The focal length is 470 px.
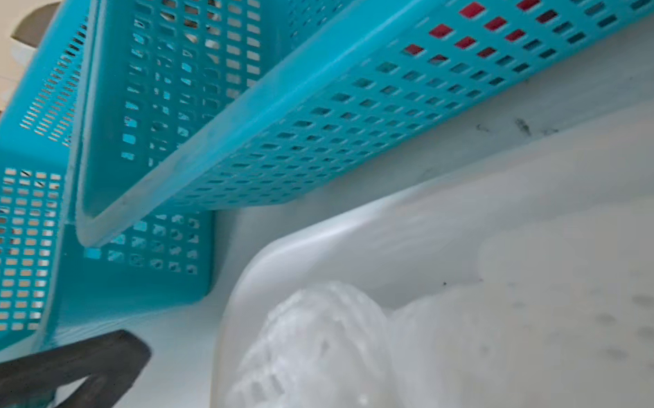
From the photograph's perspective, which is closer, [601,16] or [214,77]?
[601,16]

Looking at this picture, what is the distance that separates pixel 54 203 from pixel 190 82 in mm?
368

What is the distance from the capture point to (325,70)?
0.114 meters

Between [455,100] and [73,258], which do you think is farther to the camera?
[73,258]

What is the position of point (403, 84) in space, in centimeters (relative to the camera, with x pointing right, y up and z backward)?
(2.6, 3.7, -15.1)

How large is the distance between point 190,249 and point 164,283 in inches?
1.13

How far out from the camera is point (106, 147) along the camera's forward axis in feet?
0.861

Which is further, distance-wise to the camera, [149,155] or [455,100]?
[149,155]

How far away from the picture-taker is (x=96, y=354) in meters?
0.181

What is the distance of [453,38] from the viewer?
5.07 inches

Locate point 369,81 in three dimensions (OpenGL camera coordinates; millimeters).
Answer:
(14, 36, -145)

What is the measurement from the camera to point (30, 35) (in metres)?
0.503

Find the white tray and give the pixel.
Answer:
(283,249)

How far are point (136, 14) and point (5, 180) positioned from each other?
0.372m

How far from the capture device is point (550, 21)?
130 mm

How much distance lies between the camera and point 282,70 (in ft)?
0.413

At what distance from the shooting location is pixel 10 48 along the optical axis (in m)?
0.519
